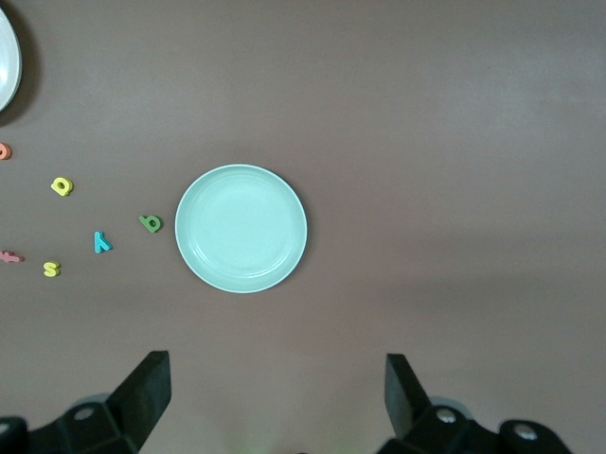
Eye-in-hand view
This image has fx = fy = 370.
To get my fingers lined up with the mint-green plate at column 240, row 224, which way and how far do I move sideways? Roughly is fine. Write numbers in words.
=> Nine centimetres to the left.
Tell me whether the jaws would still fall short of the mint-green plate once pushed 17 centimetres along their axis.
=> Yes.
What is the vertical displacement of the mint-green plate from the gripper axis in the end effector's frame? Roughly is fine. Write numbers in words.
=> Two centimetres up.
